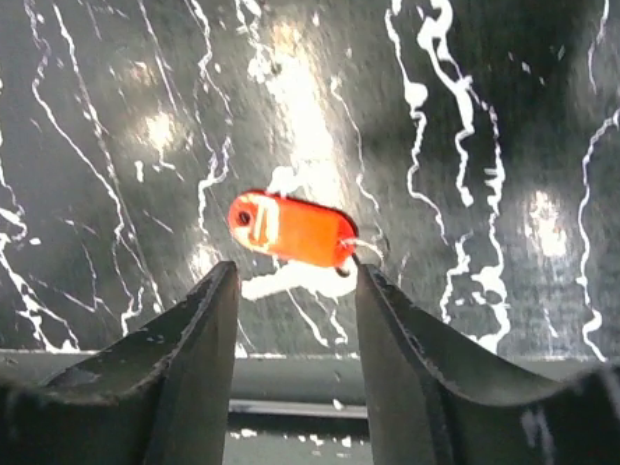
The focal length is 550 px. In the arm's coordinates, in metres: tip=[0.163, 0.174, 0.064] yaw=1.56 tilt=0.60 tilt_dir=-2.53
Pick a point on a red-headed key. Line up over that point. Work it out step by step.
Red-headed key: pixel (286, 228)
Where the gripper would land: (353, 206)
Gap right in the image ≈ -0.024 m
Gap up in the image ≈ -0.011 m
Image right, in the arm's axes = (cos(yaw), sin(yaw)) = (cos(1.56), sin(1.56)) = (0.011, 1.000)
Image up, in the arm's axes = (-sin(yaw), cos(yaw)) = (-1.000, 0.011)
Move = gap right × image right + gap up × image up = -0.024 × (0.011, 1.000) + (-0.011) × (-1.000, 0.011) = (0.011, -0.024) m
New position = tip + move = (0.163, 0.174) + (0.011, -0.024) = (0.174, 0.150) m
Length of the move = √(0.011² + (-0.024)²) = 0.026 m
Already lined up (within 0.02 m)? 0.026 ≥ 0.02, so no
